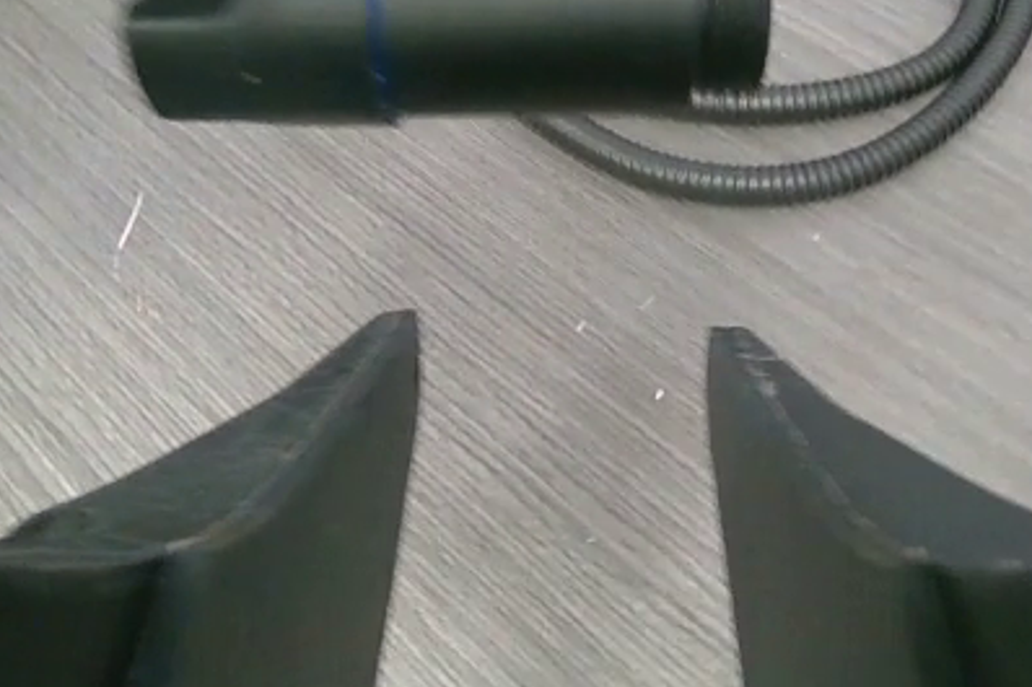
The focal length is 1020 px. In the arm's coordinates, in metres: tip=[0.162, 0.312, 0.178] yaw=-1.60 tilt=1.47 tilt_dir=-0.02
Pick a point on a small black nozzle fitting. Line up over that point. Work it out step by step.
Small black nozzle fitting: pixel (304, 1)
Spot straight below the gripper: (557, 354)
Gap right in the picture ~ -0.019 m
Gap up in the picture ~ 0.001 m
Picture right, in the arm's axes = (cos(yaw), sin(yaw)) = (cos(-1.60), sin(-1.60)) = (-0.029, -1.000)
Picture up, in the arm's axes = (-sin(yaw), cos(yaw)) = (1.000, -0.029)
Move = gap right * picture right + gap up * picture up = -0.019 * (-0.029, -1.000) + 0.001 * (1.000, -0.029) = (0.002, 0.019) m
Target = tip + move = (0.162, 0.312) + (0.002, 0.019) = (0.164, 0.331) m
Length of the move = sqrt(0.002**2 + 0.019**2) = 0.019 m
Lined up before moving (within 0.02 m)? 0.019 < 0.02, so yes
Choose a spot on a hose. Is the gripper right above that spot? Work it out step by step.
Hose: pixel (973, 58)
Spot straight below the gripper: (557, 354)
Gap right in the picture ~ 0.137 m
Gap up in the picture ~ 0.193 m
Picture right, in the arm's axes = (cos(yaw), sin(yaw)) = (cos(-1.60), sin(-1.60)) = (-0.029, -1.000)
Picture up, in the arm's axes = (-sin(yaw), cos(yaw)) = (1.000, -0.029)
Move = gap right * picture right + gap up * picture up = 0.137 * (-0.029, -1.000) + 0.193 * (1.000, -0.029) = (0.189, -0.143) m
Target = tip + move = (0.162, 0.312) + (0.189, -0.143) = (0.351, 0.169) m
Length of the move = sqrt(0.189**2 + (-0.143)**2) = 0.237 m
Lined up (within 0.02 m)? 0.237 >= 0.02, so no
